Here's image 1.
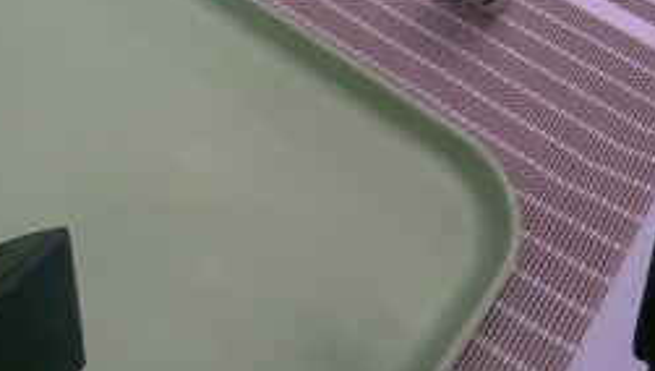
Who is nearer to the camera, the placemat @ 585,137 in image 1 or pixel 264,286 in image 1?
pixel 264,286 in image 1

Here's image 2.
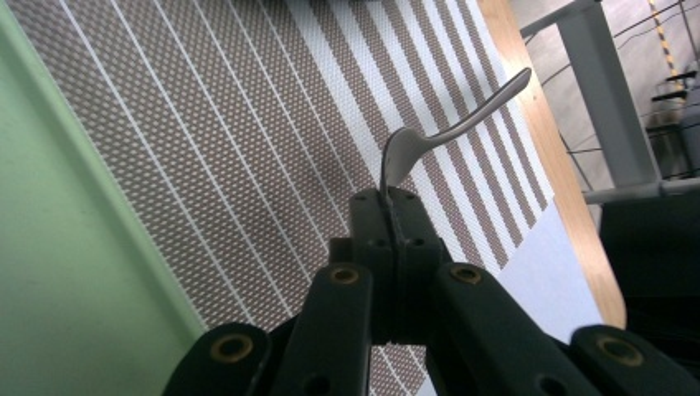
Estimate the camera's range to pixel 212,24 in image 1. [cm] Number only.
20.3

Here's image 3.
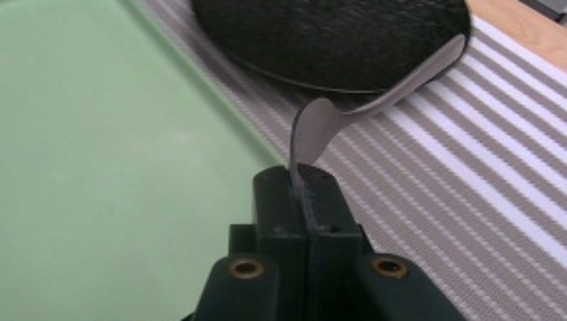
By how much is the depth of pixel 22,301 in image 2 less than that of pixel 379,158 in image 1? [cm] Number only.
10.0

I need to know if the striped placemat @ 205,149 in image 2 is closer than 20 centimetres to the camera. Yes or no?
Yes

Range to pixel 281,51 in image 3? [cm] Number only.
29.2

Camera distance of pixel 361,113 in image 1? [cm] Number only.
19.0

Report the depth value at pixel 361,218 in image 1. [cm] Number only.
17.4

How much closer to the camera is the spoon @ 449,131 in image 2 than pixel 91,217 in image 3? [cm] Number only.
2.7

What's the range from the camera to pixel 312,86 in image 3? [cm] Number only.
25.7

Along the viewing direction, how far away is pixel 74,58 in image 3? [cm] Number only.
27.5

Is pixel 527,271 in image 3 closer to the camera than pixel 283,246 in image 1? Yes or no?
No

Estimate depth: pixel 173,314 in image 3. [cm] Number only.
18.4

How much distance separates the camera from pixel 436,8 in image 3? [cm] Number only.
33.7

